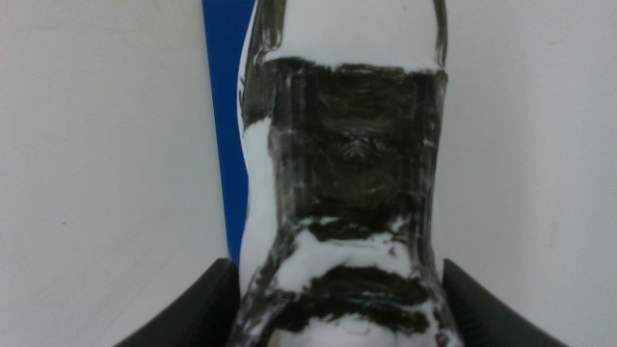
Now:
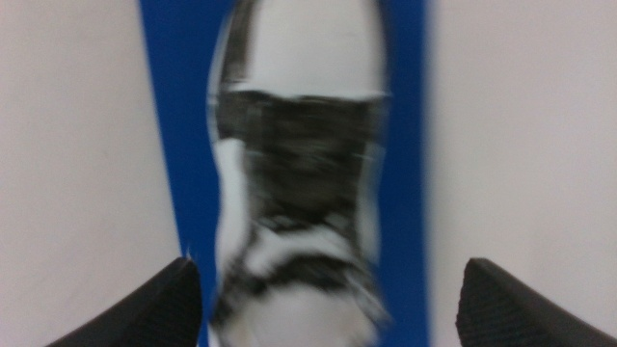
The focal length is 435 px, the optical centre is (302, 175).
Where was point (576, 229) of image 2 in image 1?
[522, 231]
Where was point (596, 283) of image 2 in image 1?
[537, 273]
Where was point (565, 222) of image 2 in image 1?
[514, 224]
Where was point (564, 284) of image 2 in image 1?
[513, 273]
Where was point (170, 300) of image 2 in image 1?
on the gripper
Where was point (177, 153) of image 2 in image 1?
[230, 159]
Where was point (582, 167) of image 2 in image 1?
[528, 183]
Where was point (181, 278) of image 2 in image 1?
on the gripper
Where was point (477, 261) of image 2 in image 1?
on the gripper
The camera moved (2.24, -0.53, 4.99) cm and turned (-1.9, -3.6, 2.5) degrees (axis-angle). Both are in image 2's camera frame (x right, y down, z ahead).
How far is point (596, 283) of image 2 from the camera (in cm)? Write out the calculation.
Same point in image 1: (537, 273)
Lens distortion: small
With the camera's turn undone = (537, 273) rotated by (1.9, 3.6, -2.5) degrees = (576, 250)
Parallax in y = 250 − 283 = -33 px
Pixels from centre = 250 − 175 = 75 px
Depth = (focal length × move down − pixels from centre × move ahead) ÷ parallax = (435 × (-0.53) − 75 × 4.99) ÷ (-33) = (-230.55 − 374.25) ÷ (-33) = -604.8 ÷ (-33) = 18.3 cm
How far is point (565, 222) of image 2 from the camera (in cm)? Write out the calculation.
Same point in image 1: (514, 224)
Lens distortion: small
With the camera's turn undone = (514, 224) rotated by (1.9, 3.6, -2.5) degrees = (550, 201)
Parallax in y = 201 − 222 = -21 px
Pixels from centre = 201 − 175 = 26 px
Depth = (focal length × move down − pixels from centre × move ahead) ÷ parallax = (435 × (-0.53) − 26 × 4.99) ÷ (-21) = (-230.55 − 129.74) ÷ (-21) = -360.29 ÷ (-21) = 17.2 cm
